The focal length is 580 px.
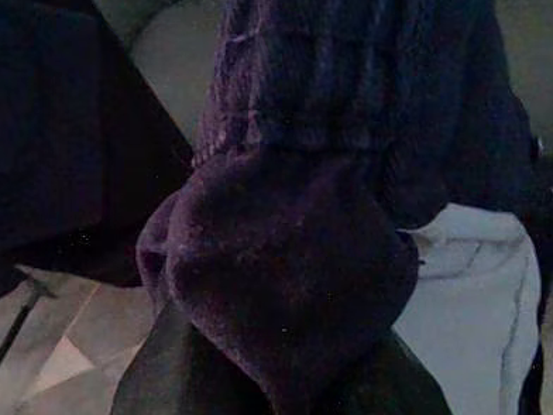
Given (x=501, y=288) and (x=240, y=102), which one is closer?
(x=240, y=102)

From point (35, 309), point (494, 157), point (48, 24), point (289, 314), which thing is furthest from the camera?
point (35, 309)

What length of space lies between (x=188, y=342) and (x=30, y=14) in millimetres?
384

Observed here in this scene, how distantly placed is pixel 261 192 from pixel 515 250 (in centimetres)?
8.4

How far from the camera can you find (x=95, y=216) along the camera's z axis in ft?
1.66

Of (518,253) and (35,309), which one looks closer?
(518,253)

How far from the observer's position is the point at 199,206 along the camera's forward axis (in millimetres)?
66

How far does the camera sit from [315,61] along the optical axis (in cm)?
7.5

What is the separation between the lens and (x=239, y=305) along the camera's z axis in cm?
6.1

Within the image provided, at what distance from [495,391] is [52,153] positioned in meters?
0.40

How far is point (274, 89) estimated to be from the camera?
0.07 m

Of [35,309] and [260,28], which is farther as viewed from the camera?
[35,309]

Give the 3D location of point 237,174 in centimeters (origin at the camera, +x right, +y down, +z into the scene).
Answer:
(-0.5, -0.4, 7.0)

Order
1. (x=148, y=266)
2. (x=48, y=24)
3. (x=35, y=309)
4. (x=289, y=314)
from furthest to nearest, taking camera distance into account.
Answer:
(x=35, y=309) → (x=48, y=24) → (x=148, y=266) → (x=289, y=314)

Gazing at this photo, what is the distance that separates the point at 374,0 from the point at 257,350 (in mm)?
48

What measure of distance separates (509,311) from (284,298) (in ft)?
0.29

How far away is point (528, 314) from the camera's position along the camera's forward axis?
136 mm

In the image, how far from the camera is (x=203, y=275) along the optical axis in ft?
0.20

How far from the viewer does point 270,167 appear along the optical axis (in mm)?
72

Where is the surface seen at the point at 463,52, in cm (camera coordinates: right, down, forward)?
(2.9, -2.4, 9.2)

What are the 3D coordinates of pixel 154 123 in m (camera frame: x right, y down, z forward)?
(-0.109, -0.075, 0.505)

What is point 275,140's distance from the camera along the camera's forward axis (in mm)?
73
